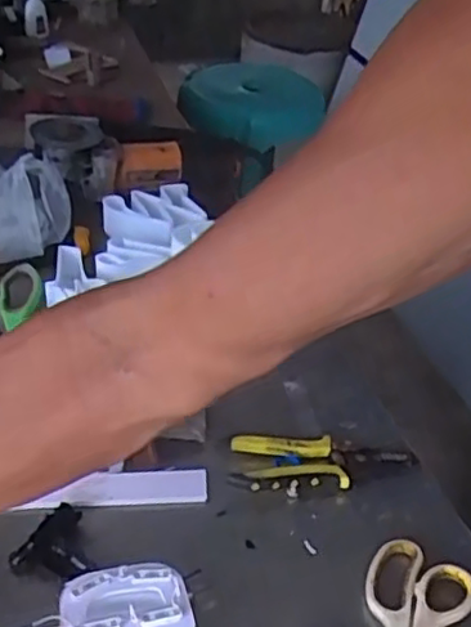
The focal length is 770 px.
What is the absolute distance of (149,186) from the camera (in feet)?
3.288

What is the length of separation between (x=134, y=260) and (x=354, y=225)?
0.567 m

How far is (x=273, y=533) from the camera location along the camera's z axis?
610 mm

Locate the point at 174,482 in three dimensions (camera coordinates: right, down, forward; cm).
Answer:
(-5.0, 13.9, 62.7)

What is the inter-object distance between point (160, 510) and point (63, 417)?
268 mm

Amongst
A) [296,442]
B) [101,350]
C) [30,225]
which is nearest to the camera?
[101,350]

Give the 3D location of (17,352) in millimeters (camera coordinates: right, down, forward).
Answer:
(-105, 19, 369)

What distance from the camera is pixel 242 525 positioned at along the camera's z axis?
61.5cm

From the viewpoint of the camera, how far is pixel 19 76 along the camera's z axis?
1187 mm

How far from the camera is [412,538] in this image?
1.977 feet

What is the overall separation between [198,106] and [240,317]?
4.237ft

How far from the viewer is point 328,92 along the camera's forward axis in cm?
254.4

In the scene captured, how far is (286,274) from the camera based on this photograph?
0.301 meters

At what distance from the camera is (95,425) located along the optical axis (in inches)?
14.46

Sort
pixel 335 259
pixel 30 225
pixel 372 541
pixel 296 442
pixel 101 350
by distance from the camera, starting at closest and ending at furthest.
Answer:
pixel 335 259
pixel 101 350
pixel 372 541
pixel 296 442
pixel 30 225

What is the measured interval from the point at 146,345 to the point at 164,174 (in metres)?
0.689

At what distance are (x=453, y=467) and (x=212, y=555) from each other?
1.086 meters

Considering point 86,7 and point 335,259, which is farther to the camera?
point 86,7

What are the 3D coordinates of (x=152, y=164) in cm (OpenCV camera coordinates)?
(-10.7, -19.2, 100.9)

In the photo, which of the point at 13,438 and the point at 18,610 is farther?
the point at 18,610

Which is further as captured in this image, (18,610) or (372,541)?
(372,541)

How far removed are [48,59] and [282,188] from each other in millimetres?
1132

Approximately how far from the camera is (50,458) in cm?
37.1
